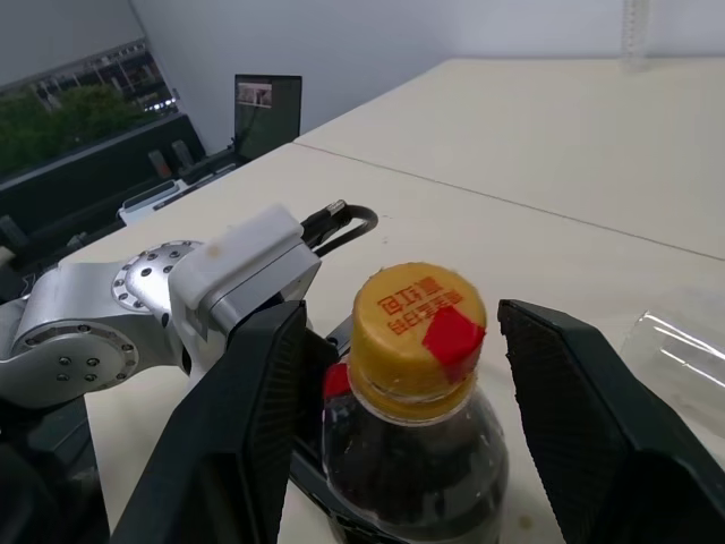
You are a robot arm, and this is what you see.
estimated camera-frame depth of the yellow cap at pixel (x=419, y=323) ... 8.5 centimeters
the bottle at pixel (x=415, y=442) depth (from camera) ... 10.1 centimeters
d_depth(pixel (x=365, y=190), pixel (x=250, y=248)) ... 36.8 centimeters
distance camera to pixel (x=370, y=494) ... 10.9 centimeters
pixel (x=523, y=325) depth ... 9.2 centimeters
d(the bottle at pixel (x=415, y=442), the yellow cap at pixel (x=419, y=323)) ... 3.3 centimeters
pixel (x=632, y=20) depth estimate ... 52.4 centimeters
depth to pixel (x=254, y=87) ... 96.2 centimeters
